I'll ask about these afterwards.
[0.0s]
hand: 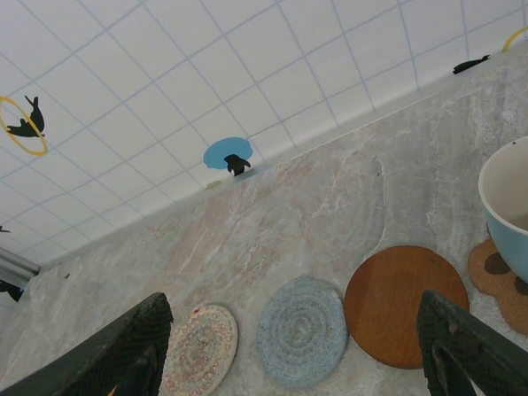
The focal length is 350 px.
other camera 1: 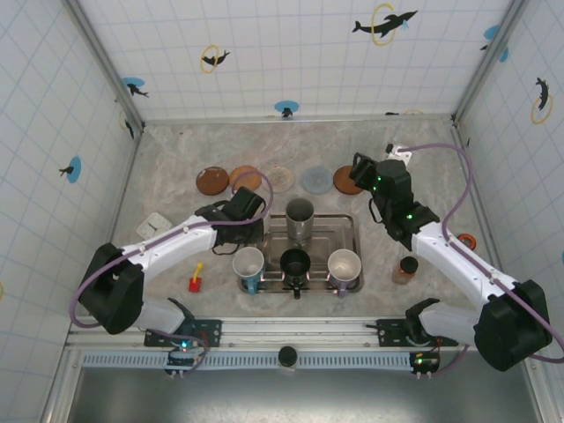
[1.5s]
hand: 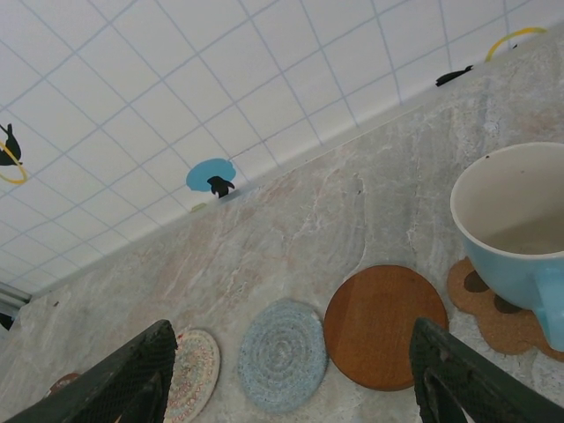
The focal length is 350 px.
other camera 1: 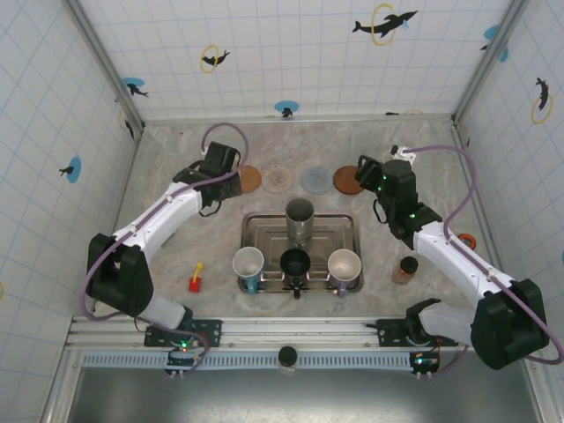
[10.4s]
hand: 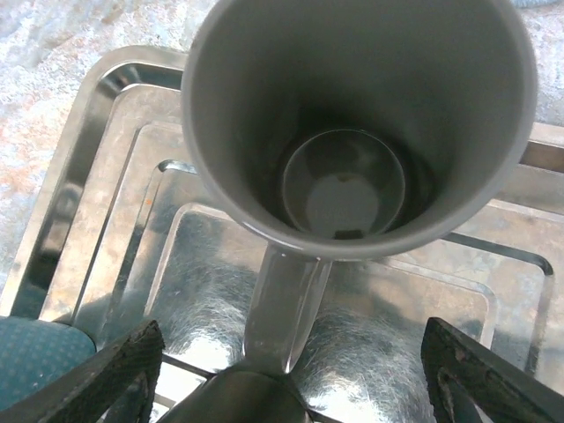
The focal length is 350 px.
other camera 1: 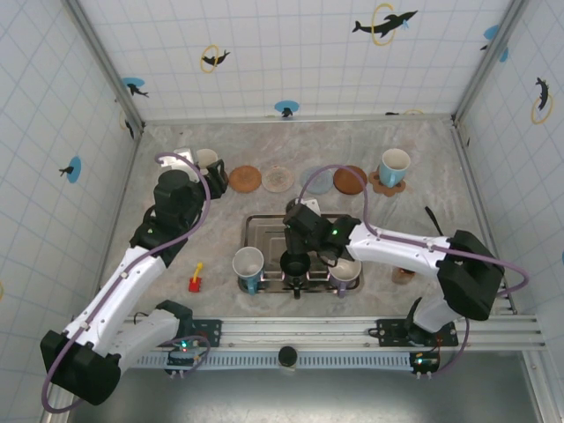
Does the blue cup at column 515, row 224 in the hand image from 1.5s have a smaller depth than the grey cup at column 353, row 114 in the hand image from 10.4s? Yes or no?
No.

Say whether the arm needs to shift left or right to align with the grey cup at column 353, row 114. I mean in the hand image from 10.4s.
Right.

